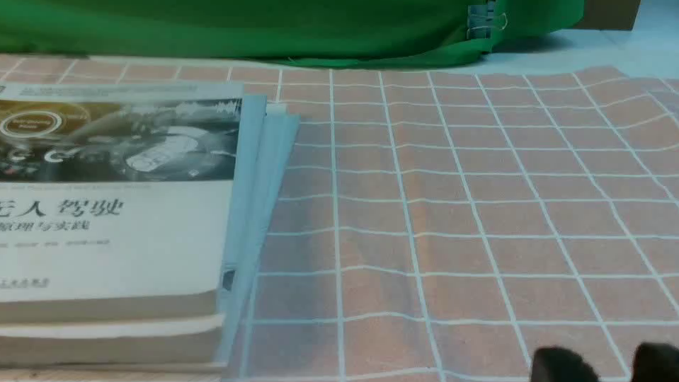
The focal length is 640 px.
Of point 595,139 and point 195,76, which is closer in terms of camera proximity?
point 595,139

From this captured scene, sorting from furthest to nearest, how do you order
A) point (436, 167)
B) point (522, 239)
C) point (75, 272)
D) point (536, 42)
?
point (536, 42) → point (436, 167) → point (522, 239) → point (75, 272)

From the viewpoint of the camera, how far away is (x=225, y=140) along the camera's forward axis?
1.209ft

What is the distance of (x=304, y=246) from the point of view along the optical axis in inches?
13.93

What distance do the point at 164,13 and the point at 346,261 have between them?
33.9 cm

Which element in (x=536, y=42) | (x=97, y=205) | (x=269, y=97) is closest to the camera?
(x=97, y=205)

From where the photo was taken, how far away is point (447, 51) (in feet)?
1.930

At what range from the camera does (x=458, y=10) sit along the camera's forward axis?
57.5cm

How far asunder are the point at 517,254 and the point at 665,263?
81 millimetres

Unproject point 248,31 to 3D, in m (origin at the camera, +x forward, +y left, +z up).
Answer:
(0.581, 0.079, 0.140)

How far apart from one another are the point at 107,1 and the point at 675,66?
51.1 centimetres

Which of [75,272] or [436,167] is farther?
[436,167]

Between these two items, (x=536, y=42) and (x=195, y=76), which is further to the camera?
(x=536, y=42)

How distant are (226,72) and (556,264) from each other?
34.3cm

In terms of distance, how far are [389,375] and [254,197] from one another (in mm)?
121

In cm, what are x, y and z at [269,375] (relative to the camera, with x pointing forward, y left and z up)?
(27.4, 3.0, -7.9)

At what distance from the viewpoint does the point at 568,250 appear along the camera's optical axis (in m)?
0.355

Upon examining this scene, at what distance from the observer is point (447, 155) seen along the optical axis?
0.447m

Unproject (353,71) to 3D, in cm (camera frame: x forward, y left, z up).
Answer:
(57.6, -1.3, 10.6)

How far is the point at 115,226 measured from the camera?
0.299 meters

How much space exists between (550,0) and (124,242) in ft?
1.504

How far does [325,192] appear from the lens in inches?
15.88

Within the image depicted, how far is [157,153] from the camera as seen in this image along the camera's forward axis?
0.356 metres
